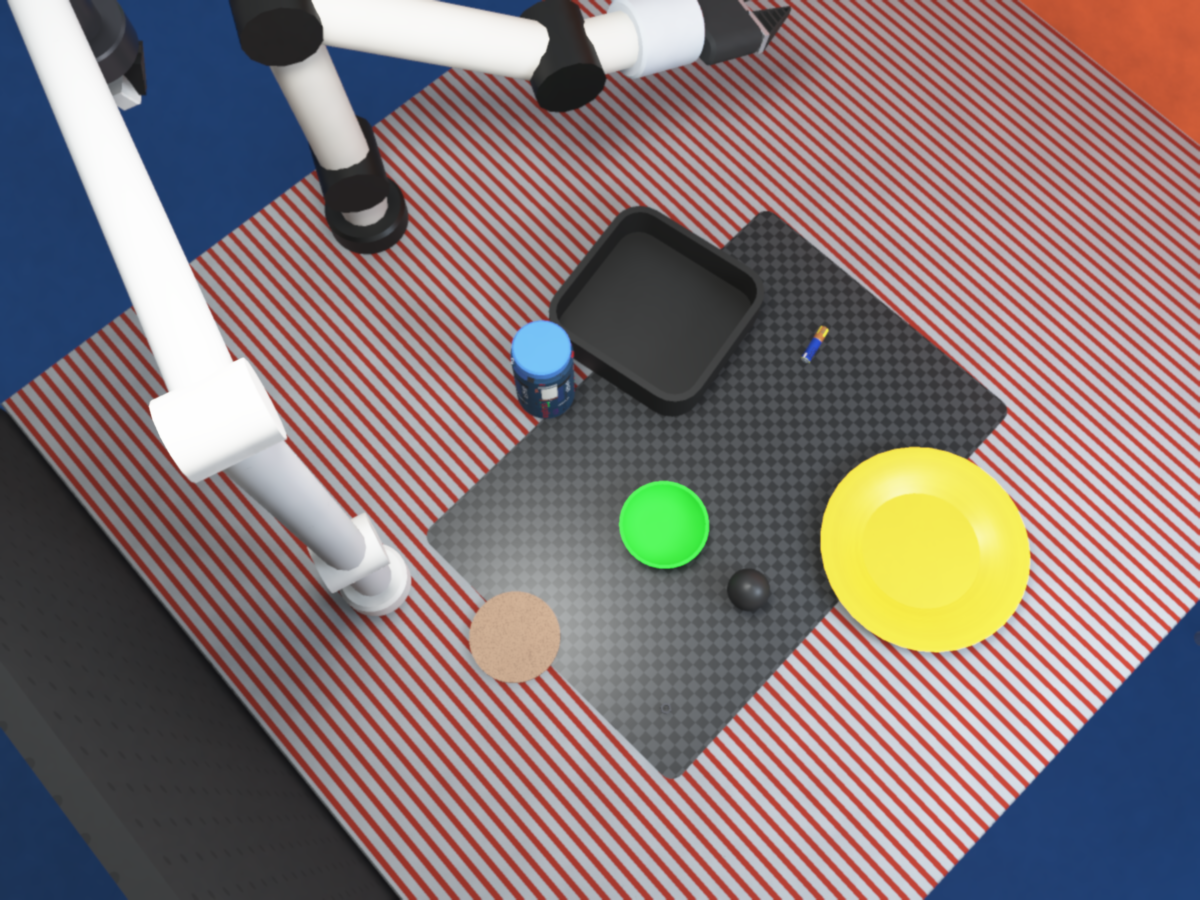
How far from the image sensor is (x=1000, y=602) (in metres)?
1.11

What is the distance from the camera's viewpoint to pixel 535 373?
1061 mm

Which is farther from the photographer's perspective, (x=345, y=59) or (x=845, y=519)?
(x=345, y=59)

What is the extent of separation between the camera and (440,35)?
0.94 metres

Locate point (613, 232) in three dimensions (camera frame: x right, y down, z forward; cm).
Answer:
(1.5, -23.7, 120.2)

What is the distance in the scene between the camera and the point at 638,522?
3.743ft

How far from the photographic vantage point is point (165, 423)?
609 mm

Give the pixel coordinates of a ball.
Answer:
[748, 589]

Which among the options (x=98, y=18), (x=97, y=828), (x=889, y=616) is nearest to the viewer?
(x=97, y=828)

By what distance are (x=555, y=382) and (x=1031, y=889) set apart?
1.31 meters

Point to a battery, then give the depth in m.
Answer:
(814, 344), 1.198 m

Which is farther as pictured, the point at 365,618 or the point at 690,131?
the point at 690,131

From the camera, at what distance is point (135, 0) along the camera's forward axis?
2.33 m

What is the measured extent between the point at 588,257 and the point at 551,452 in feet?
0.70

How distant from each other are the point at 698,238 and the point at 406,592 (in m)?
0.49

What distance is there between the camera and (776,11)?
3.592 feet

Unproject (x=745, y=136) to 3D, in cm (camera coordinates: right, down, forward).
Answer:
(17.0, -36.6, 129.1)

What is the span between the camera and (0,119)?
224.0 centimetres

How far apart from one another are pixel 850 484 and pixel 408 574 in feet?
1.51
